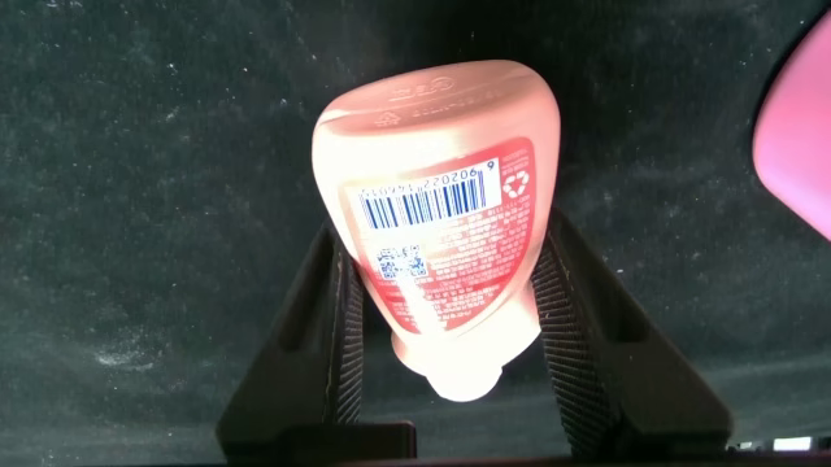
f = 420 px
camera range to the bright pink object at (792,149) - 105 mm
